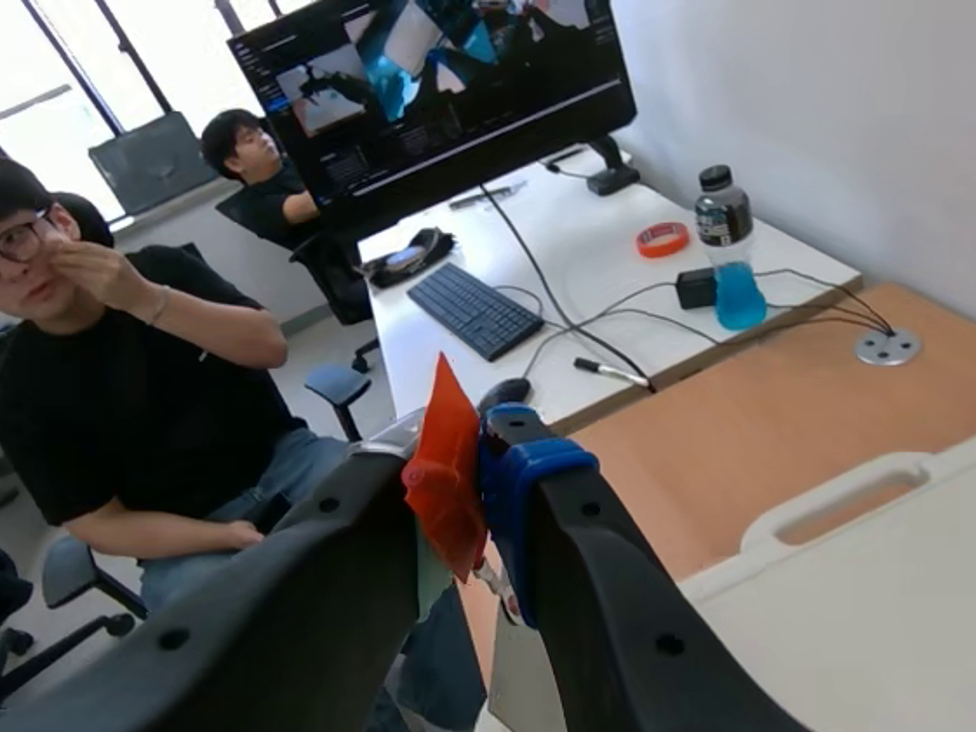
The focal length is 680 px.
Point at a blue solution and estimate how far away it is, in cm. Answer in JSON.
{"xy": [742, 308], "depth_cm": 93.6}
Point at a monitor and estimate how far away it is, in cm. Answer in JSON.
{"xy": [402, 103], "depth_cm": 114.6}
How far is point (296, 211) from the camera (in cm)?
228.5
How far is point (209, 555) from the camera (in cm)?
113.5
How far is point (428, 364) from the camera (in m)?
1.150
